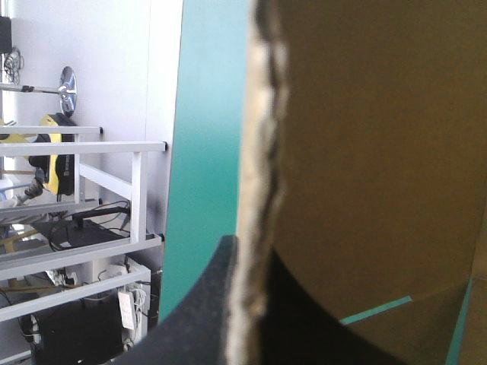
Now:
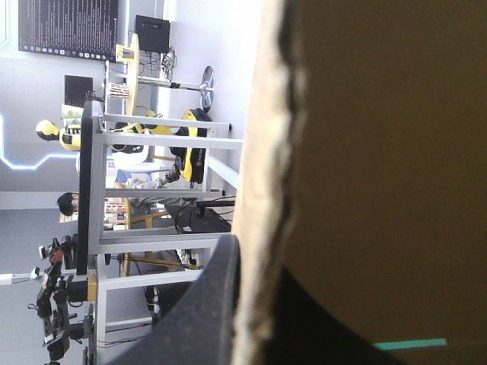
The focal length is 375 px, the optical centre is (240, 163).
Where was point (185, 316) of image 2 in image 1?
on the gripper
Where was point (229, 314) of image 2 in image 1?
on the gripper
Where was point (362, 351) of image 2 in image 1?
on the gripper
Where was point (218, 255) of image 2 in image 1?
on the gripper
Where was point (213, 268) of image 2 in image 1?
on the gripper
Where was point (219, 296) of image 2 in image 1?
on the gripper
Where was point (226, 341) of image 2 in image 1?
on the gripper
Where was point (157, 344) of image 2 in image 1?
on the gripper
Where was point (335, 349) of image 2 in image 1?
on the gripper
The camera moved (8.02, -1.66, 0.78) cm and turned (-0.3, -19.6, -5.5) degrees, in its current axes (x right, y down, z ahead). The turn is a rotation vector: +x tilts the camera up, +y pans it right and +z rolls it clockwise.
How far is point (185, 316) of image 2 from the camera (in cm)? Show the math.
Match in image 1: it moves with the camera, so can't triangulate
Estimated depth ≈ 7.4 cm
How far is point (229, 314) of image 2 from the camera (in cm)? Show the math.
Match in image 1: it moves with the camera, so can't triangulate
Estimated depth ≈ 7.5 cm
